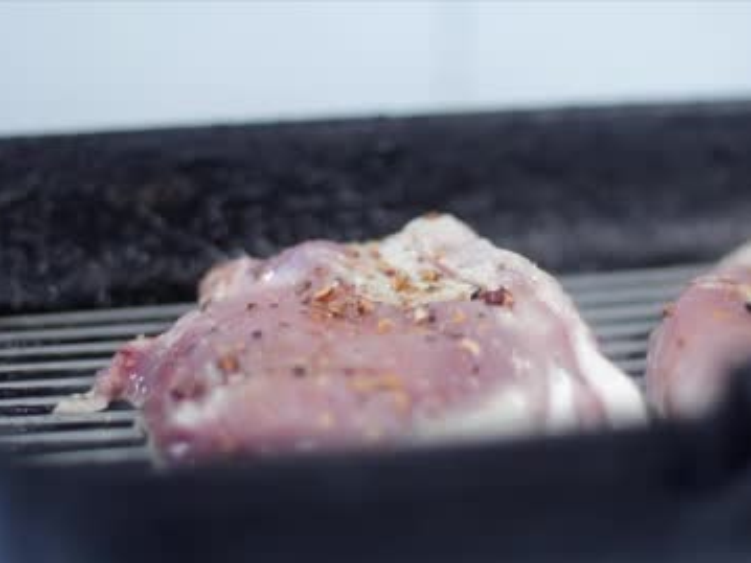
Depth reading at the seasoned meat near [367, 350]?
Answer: 44.0 centimetres
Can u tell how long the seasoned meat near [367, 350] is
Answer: 11.0 centimetres
